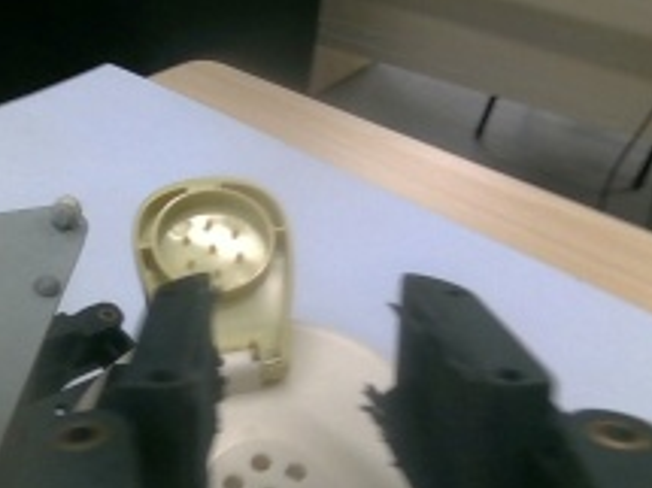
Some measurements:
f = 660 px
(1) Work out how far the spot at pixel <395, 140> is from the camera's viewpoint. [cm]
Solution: 50.6 cm.
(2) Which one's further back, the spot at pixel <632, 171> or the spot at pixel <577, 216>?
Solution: The spot at pixel <632, 171>.
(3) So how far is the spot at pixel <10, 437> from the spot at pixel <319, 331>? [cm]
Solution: 7.2 cm.
